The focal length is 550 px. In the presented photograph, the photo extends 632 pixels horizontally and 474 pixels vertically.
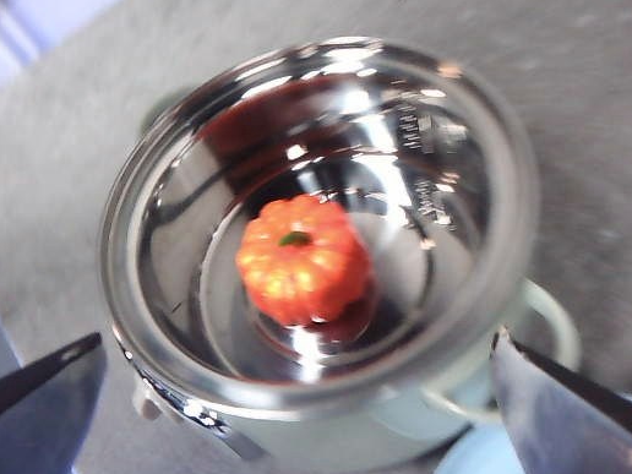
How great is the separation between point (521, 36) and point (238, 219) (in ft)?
0.981

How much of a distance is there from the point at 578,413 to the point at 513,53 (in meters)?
0.446

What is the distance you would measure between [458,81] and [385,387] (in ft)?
0.575

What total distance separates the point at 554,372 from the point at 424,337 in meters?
0.135

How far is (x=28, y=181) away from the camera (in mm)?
579

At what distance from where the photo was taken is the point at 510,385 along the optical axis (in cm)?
11.4

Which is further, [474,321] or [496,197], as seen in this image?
[496,197]

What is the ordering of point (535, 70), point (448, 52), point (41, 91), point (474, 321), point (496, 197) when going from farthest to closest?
point (41, 91) > point (448, 52) > point (535, 70) > point (496, 197) > point (474, 321)

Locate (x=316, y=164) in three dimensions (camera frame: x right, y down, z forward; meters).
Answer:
(0.000, -0.052, 0.395)

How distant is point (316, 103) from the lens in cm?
36.3

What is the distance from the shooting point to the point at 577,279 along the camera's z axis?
36.8 cm

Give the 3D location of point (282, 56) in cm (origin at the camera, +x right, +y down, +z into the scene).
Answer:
(-2.1, -11.2, 34.5)

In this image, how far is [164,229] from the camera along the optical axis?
1.141 feet

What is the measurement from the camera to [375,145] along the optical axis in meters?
0.377

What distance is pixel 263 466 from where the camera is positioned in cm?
36.0

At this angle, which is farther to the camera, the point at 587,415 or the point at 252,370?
the point at 252,370

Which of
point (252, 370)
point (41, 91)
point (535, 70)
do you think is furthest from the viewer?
point (41, 91)

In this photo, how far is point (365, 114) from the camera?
1.187 feet

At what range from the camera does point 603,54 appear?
45.5cm

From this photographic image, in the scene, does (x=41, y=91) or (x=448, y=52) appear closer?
(x=448, y=52)

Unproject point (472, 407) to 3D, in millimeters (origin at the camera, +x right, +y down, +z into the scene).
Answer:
(66, 72, 236)

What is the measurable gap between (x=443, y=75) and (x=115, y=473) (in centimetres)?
34.2

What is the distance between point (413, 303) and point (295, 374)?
0.292 ft
